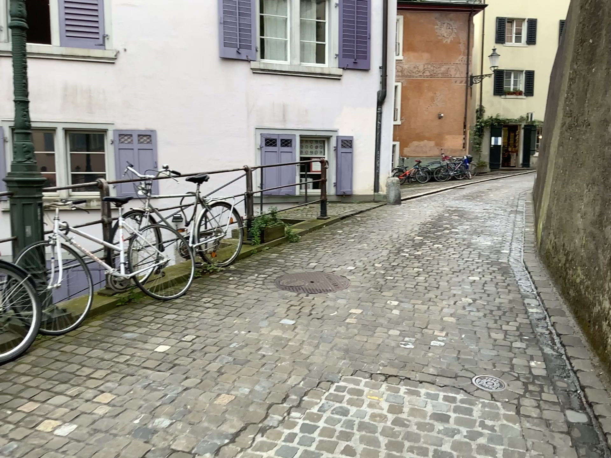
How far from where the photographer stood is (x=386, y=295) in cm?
433

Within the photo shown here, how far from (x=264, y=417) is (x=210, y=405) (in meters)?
0.31

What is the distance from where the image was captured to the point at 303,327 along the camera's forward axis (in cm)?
364

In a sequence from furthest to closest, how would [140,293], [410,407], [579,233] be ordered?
[140,293], [579,233], [410,407]

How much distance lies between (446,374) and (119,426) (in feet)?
5.87

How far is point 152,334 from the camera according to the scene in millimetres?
3500

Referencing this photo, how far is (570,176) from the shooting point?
4098 millimetres

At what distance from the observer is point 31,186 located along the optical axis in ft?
11.4

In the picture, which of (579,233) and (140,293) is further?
(140,293)

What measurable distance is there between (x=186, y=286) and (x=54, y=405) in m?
1.99

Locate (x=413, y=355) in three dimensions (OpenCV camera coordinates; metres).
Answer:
(0.71, 0.79, 3.19)

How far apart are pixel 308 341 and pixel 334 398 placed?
0.74 m

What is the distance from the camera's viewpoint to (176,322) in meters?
3.72

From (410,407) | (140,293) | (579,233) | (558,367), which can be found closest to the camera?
(410,407)

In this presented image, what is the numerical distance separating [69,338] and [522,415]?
280 centimetres

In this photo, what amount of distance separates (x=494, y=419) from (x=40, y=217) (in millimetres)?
3114

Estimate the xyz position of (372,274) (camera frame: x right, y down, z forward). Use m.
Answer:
(0.70, 0.44, 4.97)

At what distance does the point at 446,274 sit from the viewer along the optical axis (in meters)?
4.94

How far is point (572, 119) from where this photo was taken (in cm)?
409

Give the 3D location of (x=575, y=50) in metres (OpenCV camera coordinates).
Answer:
(2.17, -1.42, 4.01)

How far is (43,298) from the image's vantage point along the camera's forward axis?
3.45 meters

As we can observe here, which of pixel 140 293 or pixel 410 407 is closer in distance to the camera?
pixel 410 407
